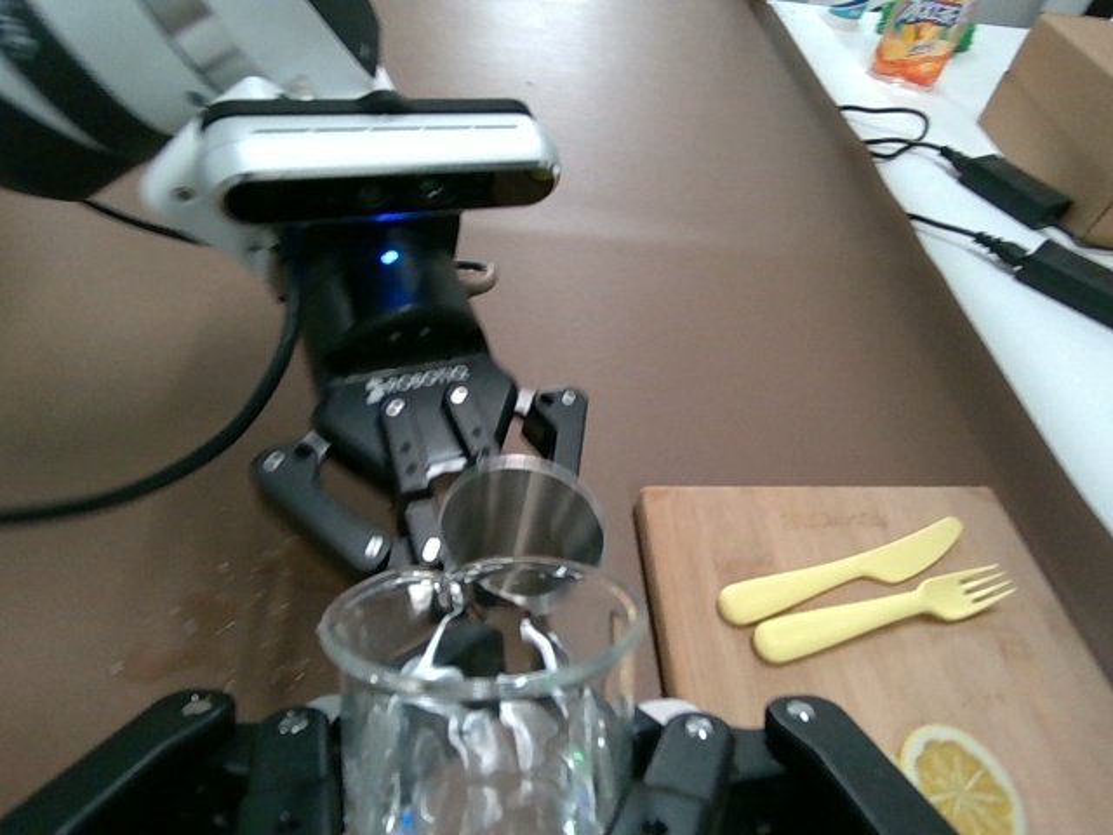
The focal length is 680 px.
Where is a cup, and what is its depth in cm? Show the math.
Pixel: (484, 712)
Endpoints: (343, 695), (632, 695)
Size in the image = 632 - 343 = 289 px
Physical size ~ 5.0 cm
Depth = focal length * physical size / size in the image = 680 * 5.0 / 289 = 11.8 cm
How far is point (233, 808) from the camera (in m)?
0.10
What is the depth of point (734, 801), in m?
0.10
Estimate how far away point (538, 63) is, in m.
0.85
